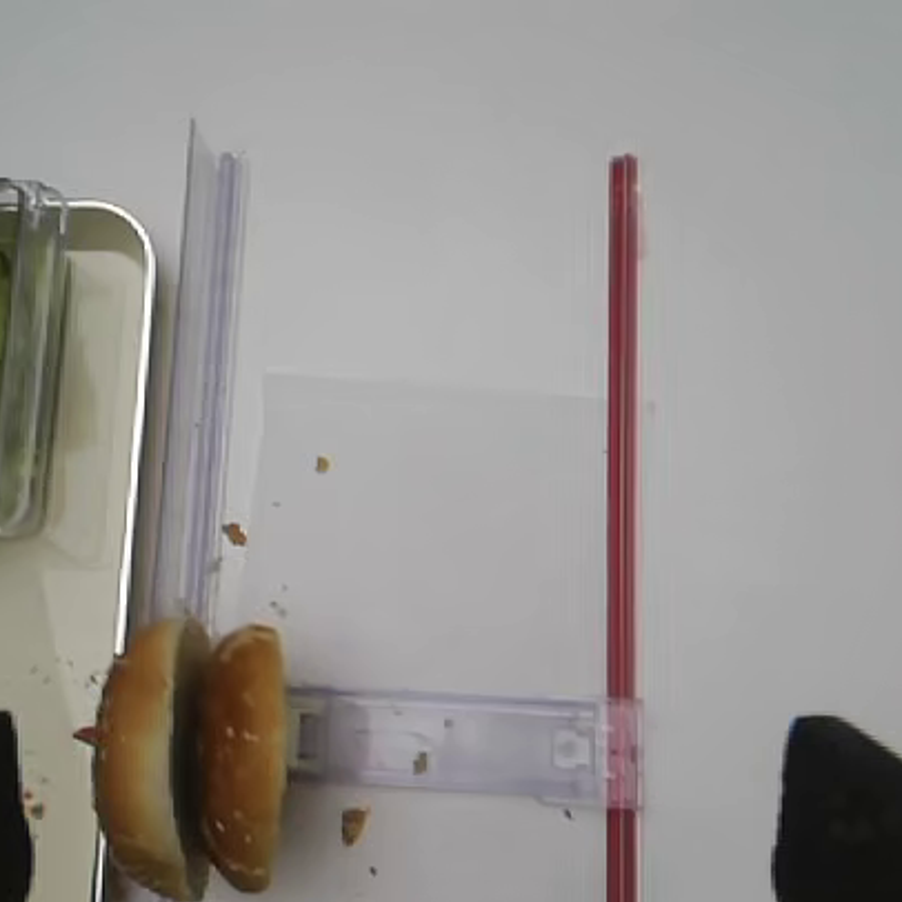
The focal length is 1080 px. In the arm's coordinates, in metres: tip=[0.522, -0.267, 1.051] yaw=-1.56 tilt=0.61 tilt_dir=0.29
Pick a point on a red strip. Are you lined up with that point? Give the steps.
Red strip: at (623, 823)
Going straight down, the gripper lands at: (543, 745)
Gap right in the image ≈ 0.028 m
Gap up in the image ≈ -0.027 m
Image right, in the arm's axes = (cos(yaw), sin(yaw)) = (cos(-1.56), sin(-1.56)) = (0.011, -1.000)
Image up, in the arm's axes = (-sin(yaw), cos(yaw)) = (1.000, 0.011)
Move = gap right × image right + gap up × image up = 0.028 × (0.011, -1.000) + (-0.027) × (1.000, 0.011) = (-0.027, -0.028) m
New position = tip + move = (0.522, -0.267) + (-0.027, -0.028) = (0.495, -0.295) m
Length of the move = √((-0.027)² + (-0.028)²) = 0.039 m
Lined up (within 0.02 m)? 0.039 ≥ 0.02, so no
